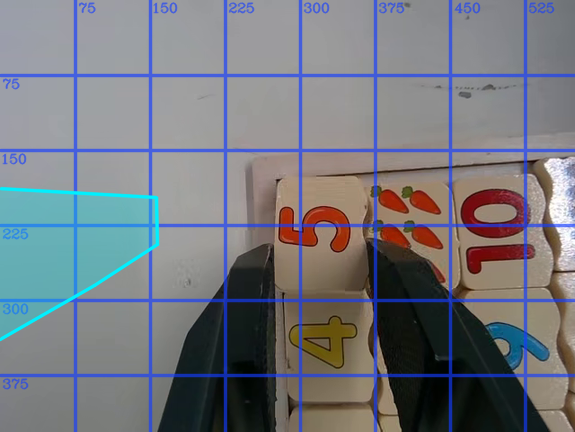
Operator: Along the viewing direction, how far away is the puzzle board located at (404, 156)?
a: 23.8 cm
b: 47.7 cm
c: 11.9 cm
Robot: c
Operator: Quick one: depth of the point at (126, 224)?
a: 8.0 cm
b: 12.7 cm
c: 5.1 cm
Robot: b
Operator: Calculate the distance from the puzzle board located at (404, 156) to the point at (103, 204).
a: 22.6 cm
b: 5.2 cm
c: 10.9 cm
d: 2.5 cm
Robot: c
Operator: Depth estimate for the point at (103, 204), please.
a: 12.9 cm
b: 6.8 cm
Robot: a
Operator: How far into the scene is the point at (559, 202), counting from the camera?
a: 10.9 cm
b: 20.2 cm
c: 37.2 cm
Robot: a
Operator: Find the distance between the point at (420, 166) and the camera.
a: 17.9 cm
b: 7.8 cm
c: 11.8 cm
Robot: c
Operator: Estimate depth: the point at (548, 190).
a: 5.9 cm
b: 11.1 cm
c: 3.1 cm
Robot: b
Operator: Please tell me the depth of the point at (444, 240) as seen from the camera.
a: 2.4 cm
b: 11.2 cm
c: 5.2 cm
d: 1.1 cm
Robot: b
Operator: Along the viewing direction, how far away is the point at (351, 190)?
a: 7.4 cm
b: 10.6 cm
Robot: b
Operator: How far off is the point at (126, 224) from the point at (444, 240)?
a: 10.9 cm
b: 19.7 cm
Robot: a
